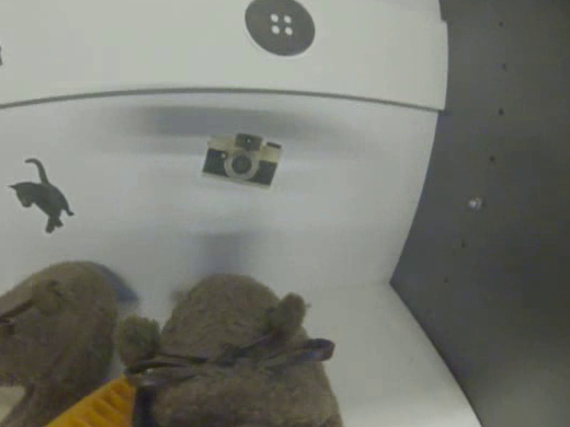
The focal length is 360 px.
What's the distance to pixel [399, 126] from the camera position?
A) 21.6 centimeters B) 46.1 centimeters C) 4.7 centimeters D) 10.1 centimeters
A)
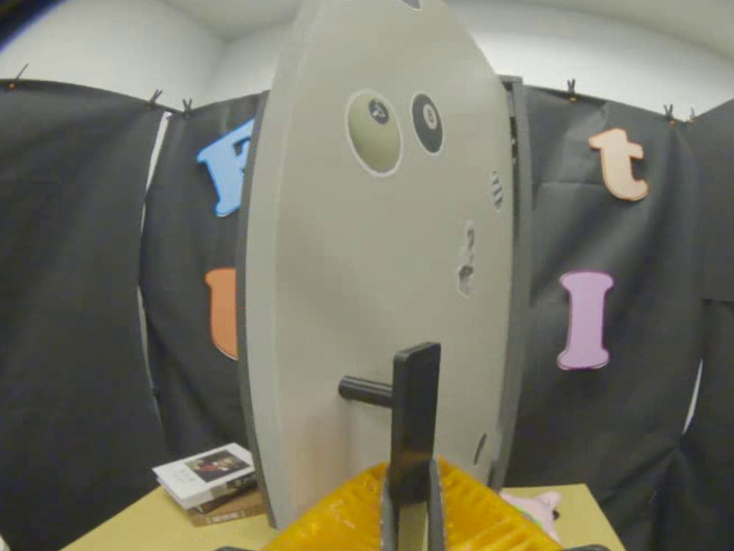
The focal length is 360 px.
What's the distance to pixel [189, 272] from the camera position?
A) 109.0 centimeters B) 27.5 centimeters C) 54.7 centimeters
A)
